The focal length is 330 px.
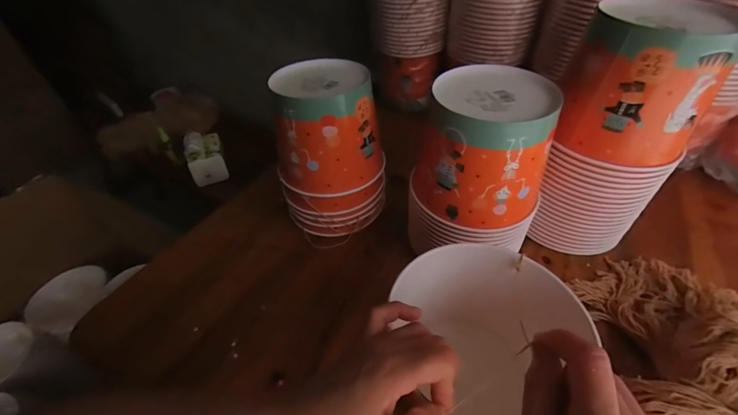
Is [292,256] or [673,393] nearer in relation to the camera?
[673,393]

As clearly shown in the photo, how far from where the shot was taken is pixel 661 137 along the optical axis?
34.2cm

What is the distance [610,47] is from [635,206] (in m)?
0.21

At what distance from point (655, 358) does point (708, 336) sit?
0.05 m

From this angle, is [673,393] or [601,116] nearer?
[673,393]

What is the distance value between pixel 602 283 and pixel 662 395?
16.1 cm

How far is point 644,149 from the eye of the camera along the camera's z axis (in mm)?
352

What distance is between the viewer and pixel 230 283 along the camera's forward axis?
45.8 centimetres

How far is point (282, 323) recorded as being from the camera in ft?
1.37

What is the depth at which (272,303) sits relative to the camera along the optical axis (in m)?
0.44

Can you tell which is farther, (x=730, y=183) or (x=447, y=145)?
(x=730, y=183)

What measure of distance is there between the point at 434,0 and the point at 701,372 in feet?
2.10

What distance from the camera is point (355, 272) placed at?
458 mm

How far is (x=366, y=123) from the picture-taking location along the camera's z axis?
1.398ft

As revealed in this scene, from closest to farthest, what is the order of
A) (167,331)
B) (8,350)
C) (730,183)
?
(167,331) → (730,183) → (8,350)

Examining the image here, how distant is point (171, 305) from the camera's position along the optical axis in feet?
1.42

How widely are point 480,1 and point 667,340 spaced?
0.55 m

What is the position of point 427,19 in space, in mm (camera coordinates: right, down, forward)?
(112, -358, 627)

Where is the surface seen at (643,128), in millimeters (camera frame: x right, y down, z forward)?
(282, -81, 337)

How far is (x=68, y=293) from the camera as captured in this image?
776 mm

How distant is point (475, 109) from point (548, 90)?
0.281ft

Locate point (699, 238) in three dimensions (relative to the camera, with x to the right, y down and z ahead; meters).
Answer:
(0.478, 0.045, 0.475)

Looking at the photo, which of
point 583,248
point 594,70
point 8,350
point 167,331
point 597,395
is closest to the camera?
point 597,395
